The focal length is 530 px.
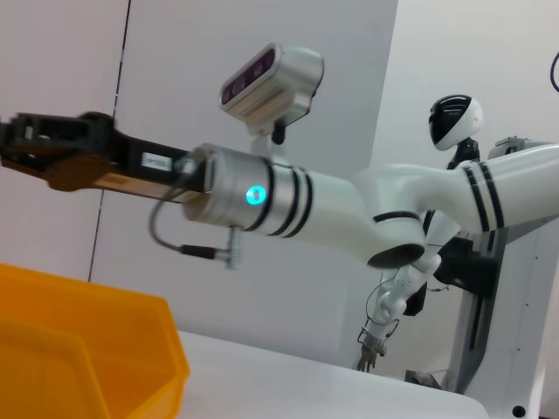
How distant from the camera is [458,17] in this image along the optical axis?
249.5 cm

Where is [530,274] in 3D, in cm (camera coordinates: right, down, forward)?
(89.1, 21.7, 186.6)

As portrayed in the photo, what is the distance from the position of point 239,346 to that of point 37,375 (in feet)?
1.419

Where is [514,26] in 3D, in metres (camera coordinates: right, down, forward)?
(1.103, -0.852, 2.460)

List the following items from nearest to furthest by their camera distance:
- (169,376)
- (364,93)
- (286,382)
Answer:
(169,376)
(286,382)
(364,93)

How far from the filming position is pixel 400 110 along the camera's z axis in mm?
2570

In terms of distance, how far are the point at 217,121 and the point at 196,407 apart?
43.1 centimetres

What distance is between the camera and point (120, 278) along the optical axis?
2.774 feet

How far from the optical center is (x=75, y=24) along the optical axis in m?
0.703

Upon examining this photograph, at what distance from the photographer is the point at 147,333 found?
1.585 feet

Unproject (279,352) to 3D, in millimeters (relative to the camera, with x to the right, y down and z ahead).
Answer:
(9, 213, 809)

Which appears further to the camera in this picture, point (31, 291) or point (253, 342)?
point (253, 342)

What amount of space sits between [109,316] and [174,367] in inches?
3.03

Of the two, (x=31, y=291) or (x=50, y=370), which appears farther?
(x=31, y=291)

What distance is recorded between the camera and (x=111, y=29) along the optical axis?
797 mm

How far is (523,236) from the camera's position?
186.7 cm

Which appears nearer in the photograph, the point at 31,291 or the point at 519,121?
the point at 31,291

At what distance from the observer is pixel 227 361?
702 millimetres

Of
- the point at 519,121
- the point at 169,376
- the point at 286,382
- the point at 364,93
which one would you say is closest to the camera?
the point at 169,376

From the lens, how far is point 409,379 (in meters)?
2.080

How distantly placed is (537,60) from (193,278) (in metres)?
2.252

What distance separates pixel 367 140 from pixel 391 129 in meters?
1.875

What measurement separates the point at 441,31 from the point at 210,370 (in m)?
2.293
